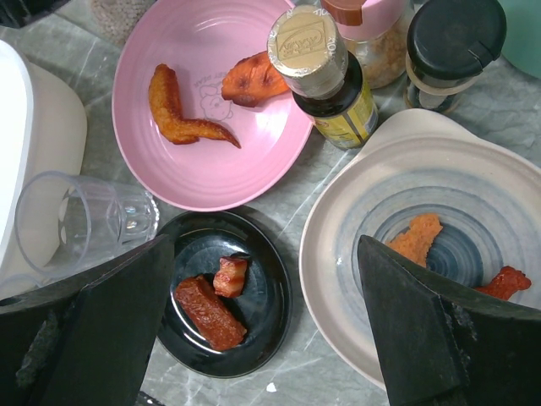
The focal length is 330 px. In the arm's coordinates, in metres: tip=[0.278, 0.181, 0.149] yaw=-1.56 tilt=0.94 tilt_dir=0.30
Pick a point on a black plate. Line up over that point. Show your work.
Black plate: at (205, 237)
Where the gripper would land: (326, 226)
Gap right in the picture ≈ -0.111 m
Gap up in the picture ≈ -0.013 m
Picture right, in the arm's axes = (cos(yaw), sin(yaw)) = (cos(-1.56), sin(-1.56)) = (0.011, -1.000)
Picture up, in the arm's axes = (-sin(yaw), cos(yaw)) = (1.000, 0.011)
Move = gap right * picture right + gap up * picture up = -0.111 * (0.011, -1.000) + (-0.013) * (1.000, 0.011) = (-0.014, 0.111) m
New position = tip + move = (0.278, 0.181) + (-0.014, 0.111) = (0.264, 0.292) m
Length of the move = sqrt((-0.014)^2 + 0.111^2) = 0.112 m
Lined up to begin with (within 0.02 m)? 0.112 >= 0.02, so no
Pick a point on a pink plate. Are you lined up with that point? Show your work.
Pink plate: at (201, 37)
Where the gripper would land: (326, 226)
Gap right in the picture ≈ -0.116 m
Gap up in the picture ≈ 0.170 m
Picture right, in the arm's axes = (cos(yaw), sin(yaw)) = (cos(-1.56), sin(-1.56)) = (0.011, -1.000)
Picture up, in the arm's axes = (-sin(yaw), cos(yaw)) = (1.000, 0.011)
Move = gap right * picture right + gap up * picture up = -0.116 * (0.011, -1.000) + 0.170 * (1.000, 0.011) = (0.169, 0.118) m
New position = tip + move = (0.278, 0.181) + (0.169, 0.118) = (0.447, 0.299) m
Length of the move = sqrt(0.169^2 + 0.118^2) = 0.206 m
Lined up (within 0.02 m)? 0.206 >= 0.02, so no
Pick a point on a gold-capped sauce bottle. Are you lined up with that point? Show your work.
Gold-capped sauce bottle: at (308, 54)
Where the gripper would land: (326, 226)
Gap right in the picture ≈ 0.026 m (as if seen from straight overhead; perspective puts the point's pixel left of the landing spot)
Gap up in the picture ≈ 0.074 m
Picture right, in the arm's axes = (cos(yaw), sin(yaw)) = (cos(-1.56), sin(-1.56)) = (0.011, -1.000)
Picture up, in the arm's axes = (-sin(yaw), cos(yaw)) = (1.000, 0.011)
Move = gap right * picture right + gap up * picture up = 0.026 * (0.011, -1.000) + 0.074 * (1.000, 0.011) = (0.074, -0.025) m
New position = tip + move = (0.278, 0.181) + (0.074, -0.025) = (0.352, 0.156) m
Length of the move = sqrt(0.074^2 + (-0.025)^2) = 0.078 m
Lined up (within 0.02 m)? 0.078 >= 0.02, so no
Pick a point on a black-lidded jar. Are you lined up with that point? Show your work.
Black-lidded jar: at (457, 35)
Where the gripper would land: (326, 226)
Gap right in the picture ≈ 0.082 m
Gap up in the picture ≈ 0.094 m
Picture right, in the arm's axes = (cos(yaw), sin(yaw)) = (cos(-1.56), sin(-1.56)) = (0.011, -1.000)
Picture up, in the arm's axes = (-sin(yaw), cos(yaw)) = (1.000, 0.011)
Move = gap right * picture right + gap up * picture up = 0.082 * (0.011, -1.000) + 0.094 * (1.000, 0.011) = (0.095, -0.081) m
New position = tip + move = (0.278, 0.181) + (0.095, -0.081) = (0.373, 0.100) m
Length of the move = sqrt(0.095^2 + (-0.081)^2) = 0.125 m
Lined up (within 0.02 m)? 0.125 >= 0.02, so no
